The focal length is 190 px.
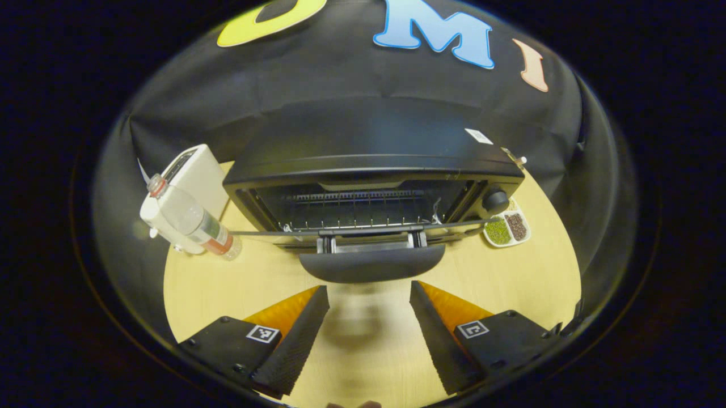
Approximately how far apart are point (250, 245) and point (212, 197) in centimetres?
14.7

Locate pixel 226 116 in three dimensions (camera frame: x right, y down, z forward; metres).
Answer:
(-0.421, -0.320, 0.367)

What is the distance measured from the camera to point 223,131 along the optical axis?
40.9 cm

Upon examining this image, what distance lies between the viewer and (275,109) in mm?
400

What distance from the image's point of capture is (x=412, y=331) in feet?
0.62

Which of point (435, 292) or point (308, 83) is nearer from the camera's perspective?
point (435, 292)

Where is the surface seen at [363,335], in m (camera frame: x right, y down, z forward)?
(-0.001, 0.194, 0.186)

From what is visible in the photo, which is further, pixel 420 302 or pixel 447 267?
pixel 447 267

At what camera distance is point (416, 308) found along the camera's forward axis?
0.390 feet

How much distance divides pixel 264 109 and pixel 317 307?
1.808ft

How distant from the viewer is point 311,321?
0.311 ft

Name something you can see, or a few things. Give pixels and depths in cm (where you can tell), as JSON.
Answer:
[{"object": "water bottle", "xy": [190, 217]}, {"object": "wooden table", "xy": [227, 289], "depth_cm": 21.8}, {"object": "white appliance", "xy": [195, 178]}, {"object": "black electric oven", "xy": [374, 141]}, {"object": "wire rack", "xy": [357, 208]}]

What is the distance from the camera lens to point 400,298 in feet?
0.74

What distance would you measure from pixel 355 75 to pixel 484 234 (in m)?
0.50

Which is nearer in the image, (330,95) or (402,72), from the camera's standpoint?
(402,72)

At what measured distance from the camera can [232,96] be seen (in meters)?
0.31

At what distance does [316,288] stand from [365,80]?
0.49 metres

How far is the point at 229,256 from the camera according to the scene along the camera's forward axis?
25.1 centimetres
